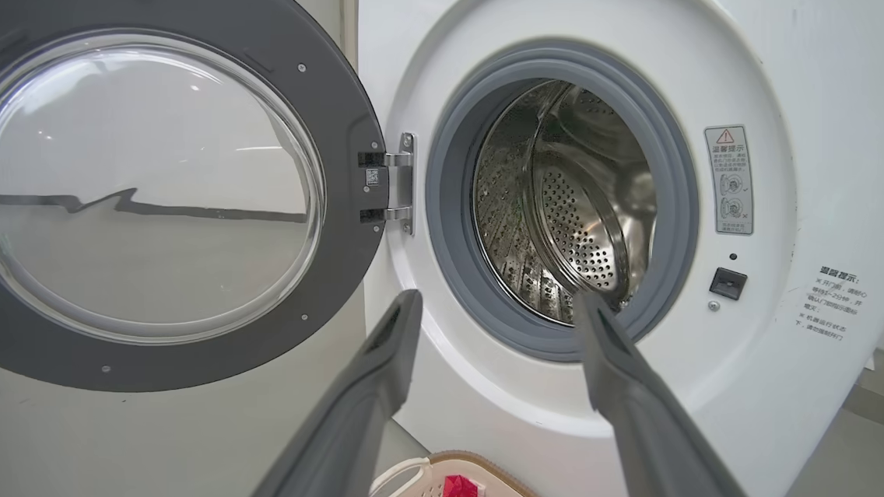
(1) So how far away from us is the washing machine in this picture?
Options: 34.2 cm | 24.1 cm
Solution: 24.1 cm
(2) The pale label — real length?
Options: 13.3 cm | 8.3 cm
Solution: 8.3 cm
